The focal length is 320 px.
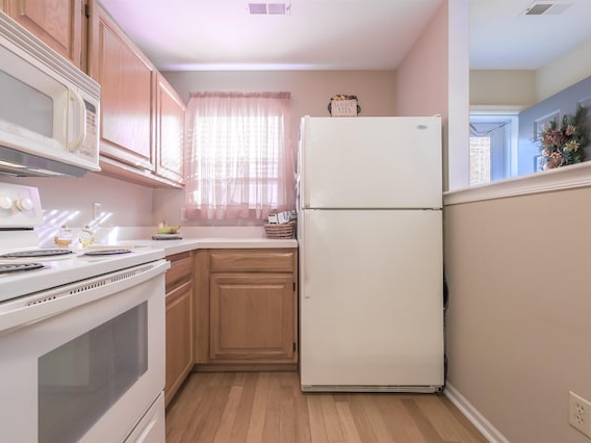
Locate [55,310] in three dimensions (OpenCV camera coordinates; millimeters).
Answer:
(-474, 176, 618)

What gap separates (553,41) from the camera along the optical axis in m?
2.46

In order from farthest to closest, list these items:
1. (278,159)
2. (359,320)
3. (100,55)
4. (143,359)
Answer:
(278,159) → (359,320) → (100,55) → (143,359)

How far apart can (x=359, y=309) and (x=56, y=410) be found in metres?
1.52

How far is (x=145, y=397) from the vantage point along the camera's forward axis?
1039 mm

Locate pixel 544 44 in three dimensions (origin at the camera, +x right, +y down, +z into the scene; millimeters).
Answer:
(1902, -1356, 2502)

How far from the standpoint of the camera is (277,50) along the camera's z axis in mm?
2458

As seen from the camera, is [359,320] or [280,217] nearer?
[359,320]

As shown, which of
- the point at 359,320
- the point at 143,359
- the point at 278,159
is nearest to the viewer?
the point at 143,359

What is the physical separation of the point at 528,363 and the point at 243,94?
2.59 m

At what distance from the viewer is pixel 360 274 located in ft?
6.20

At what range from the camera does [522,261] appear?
4.45ft

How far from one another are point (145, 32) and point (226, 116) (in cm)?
81

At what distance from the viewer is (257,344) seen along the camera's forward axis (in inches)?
83.9

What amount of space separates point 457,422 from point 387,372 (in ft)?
1.29

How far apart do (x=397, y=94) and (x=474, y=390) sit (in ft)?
7.54

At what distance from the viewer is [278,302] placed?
2154 mm

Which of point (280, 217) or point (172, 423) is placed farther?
point (280, 217)

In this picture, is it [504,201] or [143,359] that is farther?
[504,201]

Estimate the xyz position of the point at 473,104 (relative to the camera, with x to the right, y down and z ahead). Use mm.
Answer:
(1563, -1028, 2853)

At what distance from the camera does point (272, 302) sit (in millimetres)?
2151

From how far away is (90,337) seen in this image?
2.56 feet

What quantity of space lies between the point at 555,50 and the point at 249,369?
3.37 metres
